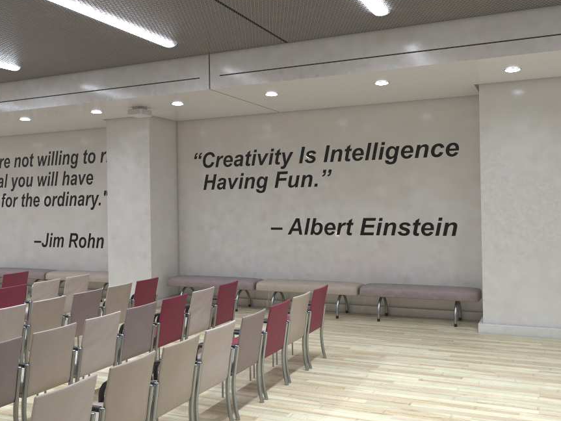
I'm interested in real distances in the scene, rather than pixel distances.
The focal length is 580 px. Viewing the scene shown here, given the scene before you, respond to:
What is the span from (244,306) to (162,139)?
3468mm

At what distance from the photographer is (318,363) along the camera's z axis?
6.72 m

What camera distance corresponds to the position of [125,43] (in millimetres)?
7555

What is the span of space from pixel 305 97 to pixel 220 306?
3582 millimetres

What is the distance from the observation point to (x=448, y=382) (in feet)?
19.4

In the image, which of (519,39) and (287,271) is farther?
(287,271)

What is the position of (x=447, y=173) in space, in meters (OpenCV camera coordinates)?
(2.65, -0.58, 9.09)

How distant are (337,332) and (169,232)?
4.23 meters

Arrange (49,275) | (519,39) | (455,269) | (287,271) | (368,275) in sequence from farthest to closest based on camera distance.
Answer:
(49,275)
(287,271)
(368,275)
(455,269)
(519,39)

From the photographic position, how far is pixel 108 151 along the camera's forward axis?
1091cm

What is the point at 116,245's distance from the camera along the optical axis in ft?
35.7

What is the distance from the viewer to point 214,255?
11.0m

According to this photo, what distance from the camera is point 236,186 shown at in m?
10.7

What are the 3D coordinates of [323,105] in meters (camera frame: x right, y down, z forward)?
(0.72, -1.76, 9.63)

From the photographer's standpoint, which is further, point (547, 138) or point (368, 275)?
point (368, 275)

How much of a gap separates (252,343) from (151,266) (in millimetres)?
5727

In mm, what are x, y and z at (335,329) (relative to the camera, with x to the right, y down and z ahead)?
(803, 1752, 8487)

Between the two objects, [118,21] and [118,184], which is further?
[118,184]

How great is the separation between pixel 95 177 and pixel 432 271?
7.17 metres

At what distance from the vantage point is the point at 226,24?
22.3 ft

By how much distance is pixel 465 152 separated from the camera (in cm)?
897

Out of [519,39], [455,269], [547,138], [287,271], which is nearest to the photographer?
[519,39]

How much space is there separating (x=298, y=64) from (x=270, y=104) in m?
1.93
